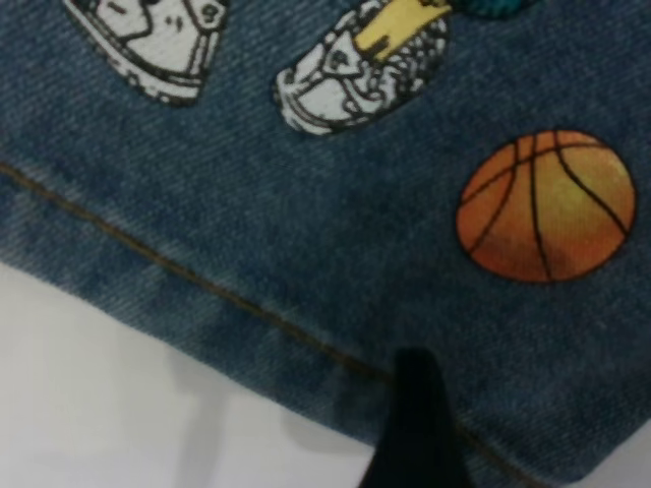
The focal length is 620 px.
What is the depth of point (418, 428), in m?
0.095
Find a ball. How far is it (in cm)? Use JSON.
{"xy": [545, 212], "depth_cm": 12.2}
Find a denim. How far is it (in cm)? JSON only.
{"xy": [290, 256], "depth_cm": 12.8}
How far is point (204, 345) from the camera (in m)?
0.133
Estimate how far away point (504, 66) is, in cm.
11.5
